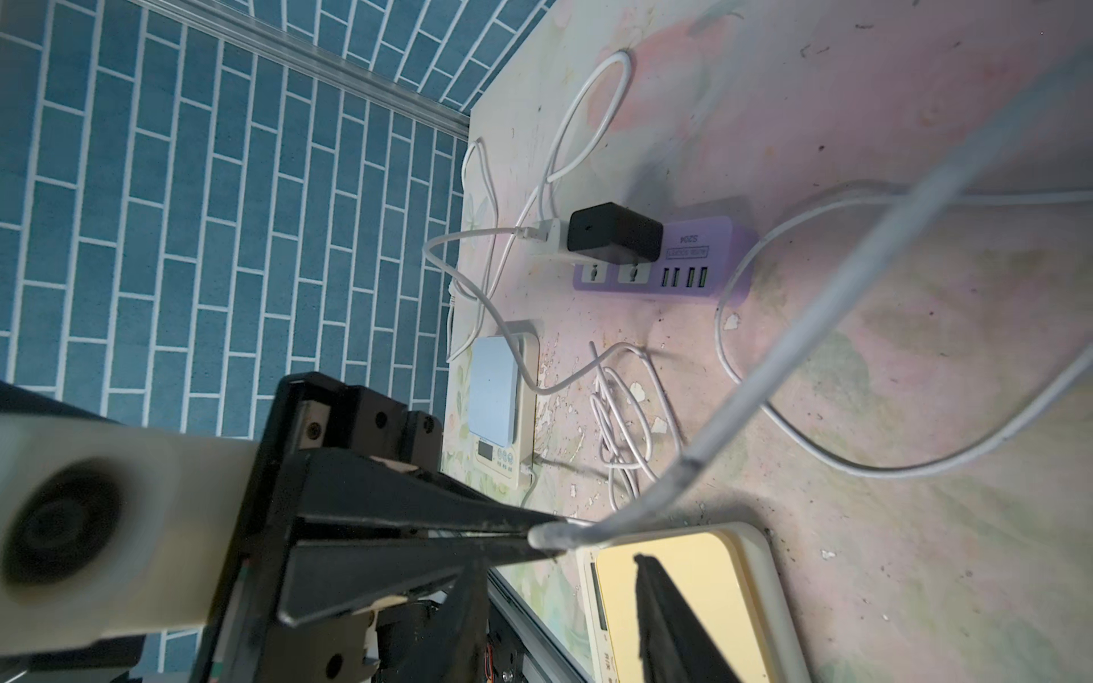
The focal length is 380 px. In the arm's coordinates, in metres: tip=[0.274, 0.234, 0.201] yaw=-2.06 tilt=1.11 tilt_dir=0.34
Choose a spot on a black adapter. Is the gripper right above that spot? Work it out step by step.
Black adapter: pixel (616, 233)
Where the gripper would land: (858, 503)
Error right in the picture ≈ -0.090 m
Error up in the picture ≈ 0.154 m
Picture right, in the arm's axes = (cos(yaw), sin(yaw)) = (cos(-2.06), sin(-2.06)) = (-0.470, -0.883)
Picture up, in the arm's axes = (-sin(yaw), cos(yaw)) = (0.883, -0.470)
Move = error right × picture right + error up × picture up = -0.090 × (-0.470, -0.883) + 0.154 × (0.883, -0.470) = (0.178, 0.007) m
Goal = tip + move = (0.274, 0.234) + (0.178, 0.007) = (0.452, 0.241) m
Length of the move = √(0.178² + 0.007²) = 0.178 m
Lined up (within 0.02 m)? 0.178 ≥ 0.02, so no
